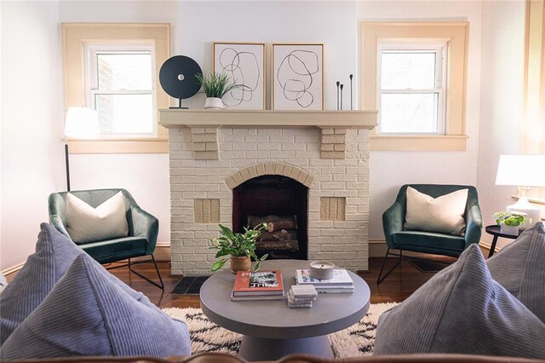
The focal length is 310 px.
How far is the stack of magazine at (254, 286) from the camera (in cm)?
149.9
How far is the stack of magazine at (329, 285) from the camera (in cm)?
156.6
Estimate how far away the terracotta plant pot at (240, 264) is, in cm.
179.0
